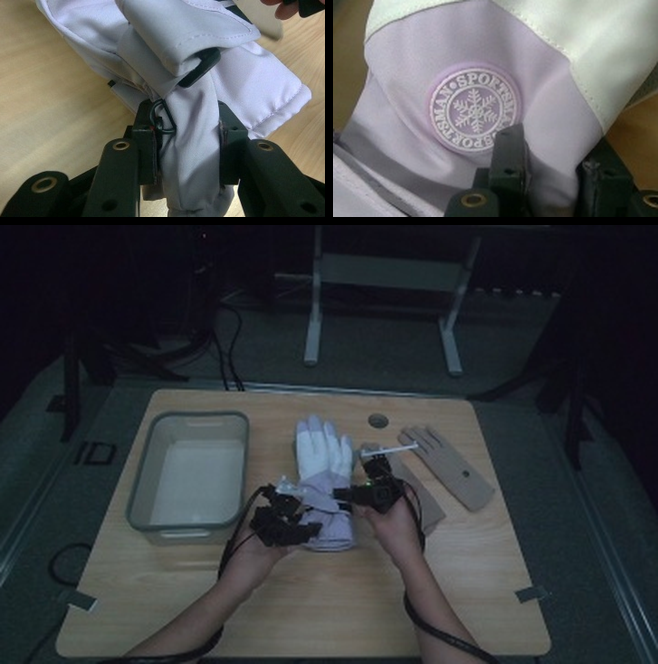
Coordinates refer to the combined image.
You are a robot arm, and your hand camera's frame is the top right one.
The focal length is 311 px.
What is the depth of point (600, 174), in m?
0.08
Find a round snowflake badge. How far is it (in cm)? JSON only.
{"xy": [474, 109], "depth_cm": 9.2}
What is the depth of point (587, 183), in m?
0.08
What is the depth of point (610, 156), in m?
0.09
